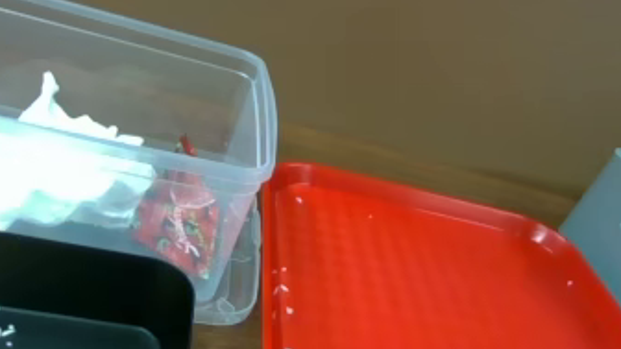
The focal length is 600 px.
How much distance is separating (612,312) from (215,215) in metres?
0.346

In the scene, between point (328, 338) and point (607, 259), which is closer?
point (328, 338)

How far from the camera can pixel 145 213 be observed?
0.988ft

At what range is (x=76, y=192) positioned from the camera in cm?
29.2

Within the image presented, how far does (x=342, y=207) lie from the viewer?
501 millimetres

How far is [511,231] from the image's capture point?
0.557 m

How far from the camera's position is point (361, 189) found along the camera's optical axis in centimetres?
52.8

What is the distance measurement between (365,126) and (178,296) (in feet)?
1.189

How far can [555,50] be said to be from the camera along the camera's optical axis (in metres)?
0.610

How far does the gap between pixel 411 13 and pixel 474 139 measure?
0.159 meters

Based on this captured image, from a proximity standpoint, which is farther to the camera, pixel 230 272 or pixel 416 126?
pixel 416 126

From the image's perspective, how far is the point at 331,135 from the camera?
62.7 cm

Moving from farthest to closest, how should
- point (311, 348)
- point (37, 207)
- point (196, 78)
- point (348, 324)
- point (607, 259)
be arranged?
point (607, 259), point (196, 78), point (348, 324), point (311, 348), point (37, 207)

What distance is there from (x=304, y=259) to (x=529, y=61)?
0.348m

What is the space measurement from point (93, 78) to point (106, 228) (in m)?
0.166

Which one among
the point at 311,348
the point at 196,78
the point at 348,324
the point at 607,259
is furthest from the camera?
the point at 607,259

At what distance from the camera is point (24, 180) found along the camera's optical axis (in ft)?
0.935

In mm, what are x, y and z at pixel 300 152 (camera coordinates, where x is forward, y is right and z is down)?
(573, -9, -21)

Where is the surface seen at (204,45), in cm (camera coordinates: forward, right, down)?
(43.0, -7.4, -9.0)

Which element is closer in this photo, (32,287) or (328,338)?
(32,287)

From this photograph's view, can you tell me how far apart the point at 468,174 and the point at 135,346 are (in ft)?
1.448

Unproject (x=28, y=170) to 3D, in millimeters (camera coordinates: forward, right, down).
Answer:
(282, -128, -1)

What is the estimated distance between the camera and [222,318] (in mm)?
342
